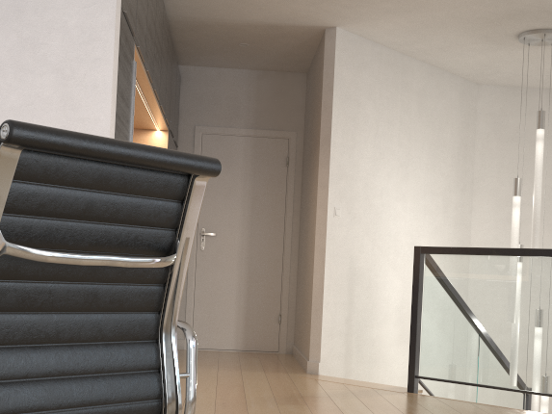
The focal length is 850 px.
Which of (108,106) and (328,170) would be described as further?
(328,170)

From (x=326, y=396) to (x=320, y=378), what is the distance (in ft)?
2.90

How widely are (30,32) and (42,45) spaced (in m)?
0.07

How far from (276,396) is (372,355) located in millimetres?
1934

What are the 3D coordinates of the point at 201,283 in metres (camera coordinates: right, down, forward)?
(-0.71, 0.73, 8.10)

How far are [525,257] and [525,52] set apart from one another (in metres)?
2.50

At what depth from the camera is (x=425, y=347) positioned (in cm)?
573

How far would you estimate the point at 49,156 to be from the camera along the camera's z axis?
143 centimetres

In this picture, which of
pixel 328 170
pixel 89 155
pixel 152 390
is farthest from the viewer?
pixel 328 170

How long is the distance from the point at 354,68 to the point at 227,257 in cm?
228

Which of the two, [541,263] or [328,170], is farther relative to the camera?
[328,170]

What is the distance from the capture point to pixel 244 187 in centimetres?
820

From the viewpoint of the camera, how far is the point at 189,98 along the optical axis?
8.22 metres

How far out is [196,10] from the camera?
649 centimetres

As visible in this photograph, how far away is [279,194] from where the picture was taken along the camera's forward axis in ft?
26.9

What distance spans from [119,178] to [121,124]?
250cm

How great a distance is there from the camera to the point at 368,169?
7027 millimetres

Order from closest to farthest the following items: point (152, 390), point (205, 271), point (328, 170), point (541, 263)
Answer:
1. point (152, 390)
2. point (541, 263)
3. point (328, 170)
4. point (205, 271)

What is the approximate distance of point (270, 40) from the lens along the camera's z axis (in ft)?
23.7

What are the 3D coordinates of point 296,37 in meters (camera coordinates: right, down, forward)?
(0.17, -1.38, 7.07)

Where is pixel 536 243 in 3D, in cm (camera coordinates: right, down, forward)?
(195, 27, 639)

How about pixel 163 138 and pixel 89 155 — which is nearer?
pixel 89 155

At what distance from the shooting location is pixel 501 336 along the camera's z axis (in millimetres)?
5369
